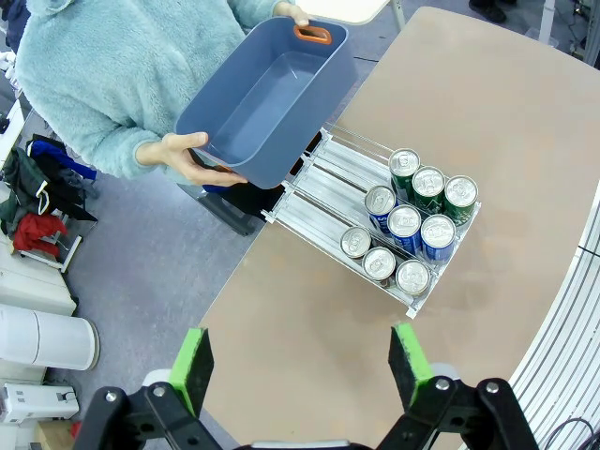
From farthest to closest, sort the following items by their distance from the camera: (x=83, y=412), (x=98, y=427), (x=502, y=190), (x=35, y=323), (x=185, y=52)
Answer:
(x=83, y=412)
(x=35, y=323)
(x=502, y=190)
(x=185, y=52)
(x=98, y=427)

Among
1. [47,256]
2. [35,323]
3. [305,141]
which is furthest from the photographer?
[47,256]

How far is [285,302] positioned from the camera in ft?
2.23

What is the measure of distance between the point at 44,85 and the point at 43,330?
6.102ft

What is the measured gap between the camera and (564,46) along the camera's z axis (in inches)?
55.47

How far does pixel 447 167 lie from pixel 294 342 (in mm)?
465

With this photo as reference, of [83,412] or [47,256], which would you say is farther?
[47,256]

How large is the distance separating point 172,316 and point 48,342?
869mm

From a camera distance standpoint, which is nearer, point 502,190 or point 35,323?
point 502,190

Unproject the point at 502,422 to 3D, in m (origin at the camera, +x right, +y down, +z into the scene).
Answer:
(0.059, 0.056, 0.074)

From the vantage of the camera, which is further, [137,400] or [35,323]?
[35,323]

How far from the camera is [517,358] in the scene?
481 millimetres

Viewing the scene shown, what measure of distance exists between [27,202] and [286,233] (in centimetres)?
214.2

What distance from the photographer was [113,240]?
7.337ft

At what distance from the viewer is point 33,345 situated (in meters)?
1.48

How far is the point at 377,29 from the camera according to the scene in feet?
6.39

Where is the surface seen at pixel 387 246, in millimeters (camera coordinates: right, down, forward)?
(164, 34, 626)

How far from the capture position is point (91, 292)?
217.1 centimetres

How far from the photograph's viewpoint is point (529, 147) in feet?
1.88

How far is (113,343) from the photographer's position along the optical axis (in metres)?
1.94

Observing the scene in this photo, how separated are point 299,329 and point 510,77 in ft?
2.41

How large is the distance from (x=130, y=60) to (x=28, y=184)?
76.04 inches

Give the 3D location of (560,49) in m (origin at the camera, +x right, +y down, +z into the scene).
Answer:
(1.590, -1.098, 1.413)
